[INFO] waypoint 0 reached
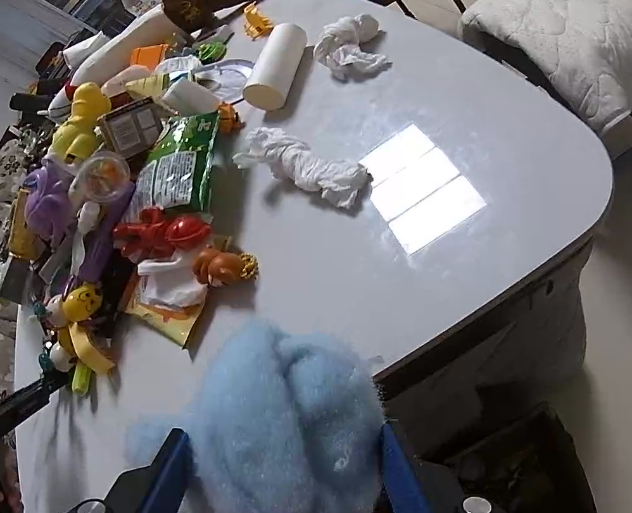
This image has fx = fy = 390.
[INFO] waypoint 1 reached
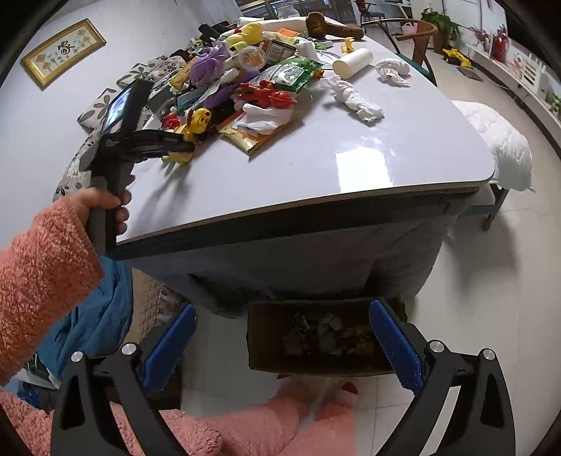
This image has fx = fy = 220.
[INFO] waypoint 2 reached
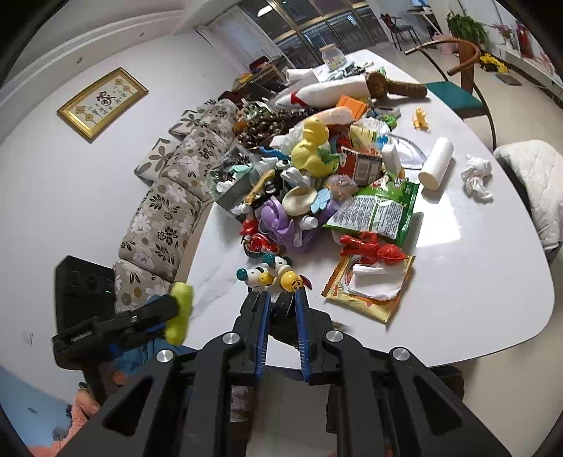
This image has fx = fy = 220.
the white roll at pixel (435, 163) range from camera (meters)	0.27
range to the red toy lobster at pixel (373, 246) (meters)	0.26
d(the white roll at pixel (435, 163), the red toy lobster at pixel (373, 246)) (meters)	0.19
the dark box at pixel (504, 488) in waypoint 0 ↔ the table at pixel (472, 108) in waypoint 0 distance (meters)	0.74
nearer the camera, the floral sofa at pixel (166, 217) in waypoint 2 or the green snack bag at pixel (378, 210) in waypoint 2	green snack bag
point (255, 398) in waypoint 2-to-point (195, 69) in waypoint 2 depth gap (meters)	1.29
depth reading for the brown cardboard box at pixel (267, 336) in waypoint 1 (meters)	0.60
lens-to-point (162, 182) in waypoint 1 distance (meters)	0.32
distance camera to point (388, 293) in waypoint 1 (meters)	0.60
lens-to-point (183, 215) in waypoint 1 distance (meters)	0.26
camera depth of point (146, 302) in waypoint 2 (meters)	1.19
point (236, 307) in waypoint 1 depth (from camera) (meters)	0.73
